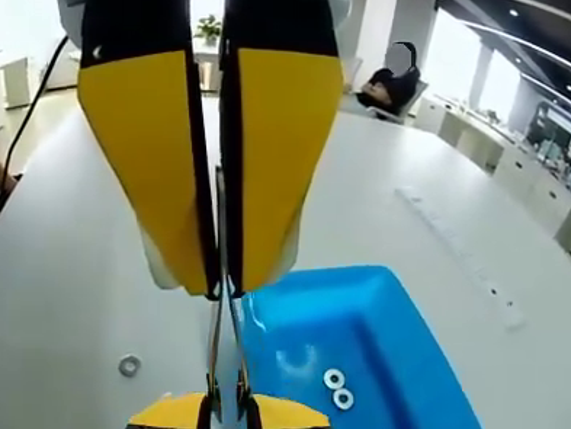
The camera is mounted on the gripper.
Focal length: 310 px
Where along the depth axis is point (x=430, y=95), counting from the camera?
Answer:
Approximately 3139 millimeters.
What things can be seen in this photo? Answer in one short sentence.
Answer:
A yellow and black gripper, a blue tray, some metal washers, a white table, a seated person and a potted plant are in view.
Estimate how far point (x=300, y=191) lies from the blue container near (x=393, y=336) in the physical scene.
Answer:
Approximately 197 millimeters.
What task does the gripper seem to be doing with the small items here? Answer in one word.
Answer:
Sorting
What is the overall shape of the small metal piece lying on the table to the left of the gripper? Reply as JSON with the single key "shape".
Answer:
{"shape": "ring"}
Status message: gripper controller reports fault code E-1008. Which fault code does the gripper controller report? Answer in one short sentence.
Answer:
The gripper controller reports fault code E-1008.
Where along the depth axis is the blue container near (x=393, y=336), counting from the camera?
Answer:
Approximately 211 millimeters.
